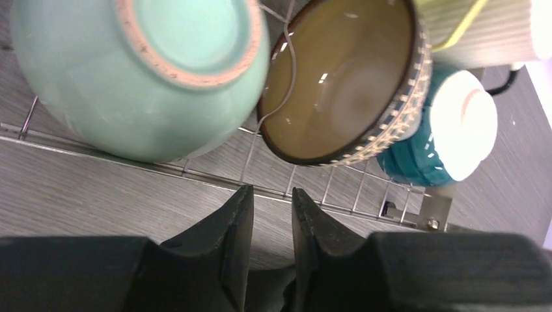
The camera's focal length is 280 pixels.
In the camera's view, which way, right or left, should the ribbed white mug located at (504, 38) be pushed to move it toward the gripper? Left.
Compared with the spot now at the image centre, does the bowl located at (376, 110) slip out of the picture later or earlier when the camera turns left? Earlier.
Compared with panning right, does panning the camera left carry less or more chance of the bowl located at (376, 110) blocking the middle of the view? Less.
